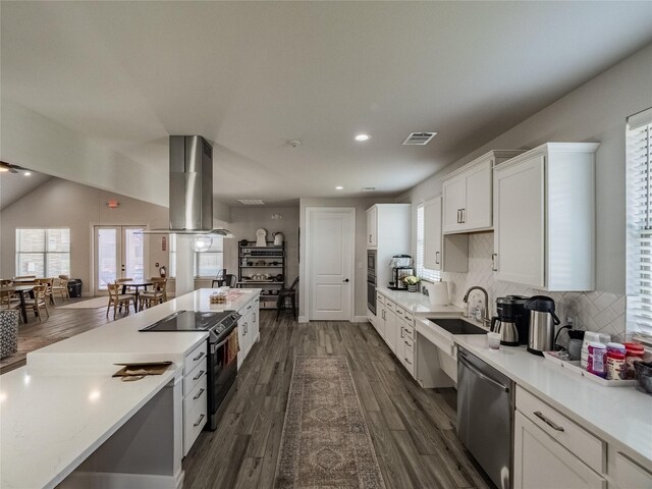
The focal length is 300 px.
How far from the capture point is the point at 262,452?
2344 mm

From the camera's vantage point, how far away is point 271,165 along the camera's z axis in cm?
387

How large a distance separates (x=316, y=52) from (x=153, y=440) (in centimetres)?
254

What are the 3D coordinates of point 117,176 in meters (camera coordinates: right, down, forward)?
(-2.41, -0.78, 3.47)

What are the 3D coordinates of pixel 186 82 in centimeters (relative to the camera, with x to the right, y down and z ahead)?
(-88, -103, 191)

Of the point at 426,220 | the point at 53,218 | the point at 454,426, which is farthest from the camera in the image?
the point at 53,218

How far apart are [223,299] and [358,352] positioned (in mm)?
2150

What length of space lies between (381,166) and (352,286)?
324 centimetres

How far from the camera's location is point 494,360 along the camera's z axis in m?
1.92

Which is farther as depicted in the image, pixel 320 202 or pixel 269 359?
pixel 320 202

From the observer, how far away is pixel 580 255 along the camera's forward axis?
186cm

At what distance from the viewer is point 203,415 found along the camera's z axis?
2484mm

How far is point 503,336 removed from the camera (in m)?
2.21

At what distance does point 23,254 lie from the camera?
9359 mm

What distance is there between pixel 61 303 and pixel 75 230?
2.30 metres

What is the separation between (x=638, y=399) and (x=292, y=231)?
7327 millimetres

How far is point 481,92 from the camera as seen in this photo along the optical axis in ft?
6.66

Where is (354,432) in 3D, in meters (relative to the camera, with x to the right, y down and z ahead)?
(0.24, 1.62, 2.60)

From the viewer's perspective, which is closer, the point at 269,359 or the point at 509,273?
the point at 509,273

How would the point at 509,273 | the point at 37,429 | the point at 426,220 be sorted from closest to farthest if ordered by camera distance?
the point at 37,429 < the point at 509,273 < the point at 426,220

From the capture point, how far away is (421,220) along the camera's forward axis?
4.96m

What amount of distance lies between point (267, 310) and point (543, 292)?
6461 millimetres

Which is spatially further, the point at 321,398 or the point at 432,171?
the point at 432,171
